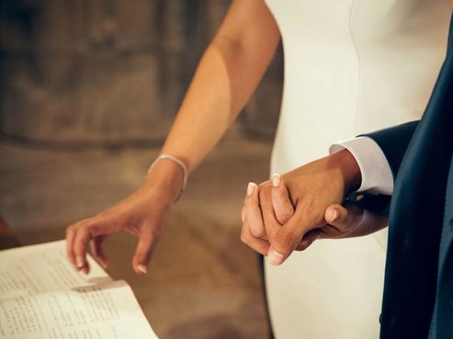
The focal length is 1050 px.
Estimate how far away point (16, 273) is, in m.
1.494
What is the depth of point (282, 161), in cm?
173.8
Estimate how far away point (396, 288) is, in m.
1.285
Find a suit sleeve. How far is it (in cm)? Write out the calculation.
Position in the image: (394, 142)
Edges: (392, 175), (406, 122)
Span in the image = sqrt((406 - 392)^2 + (175 - 122)^2) = 55 px
Physical span: about 7.2 cm
Depth = focal length * physical span / span in the image = 1050 * 7.2 / 55 = 137.5 cm
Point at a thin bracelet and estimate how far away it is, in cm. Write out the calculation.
Position in the image: (176, 162)
Edges: (159, 155), (186, 185)
Span in the image = sqrt((186 - 159)^2 + (185 - 155)^2) = 40 px
Physical span: about 6.2 cm
Depth = focal length * physical span / span in the image = 1050 * 6.2 / 40 = 162.8 cm
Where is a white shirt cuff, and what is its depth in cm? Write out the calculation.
Position in the image: (368, 164)
Edges: (349, 140), (390, 194)
Span in the image = sqrt((390 - 349)^2 + (194 - 140)^2) = 68 px
Physical span: about 8.8 cm
Depth = focal length * physical span / span in the image = 1050 * 8.8 / 68 = 135.9 cm
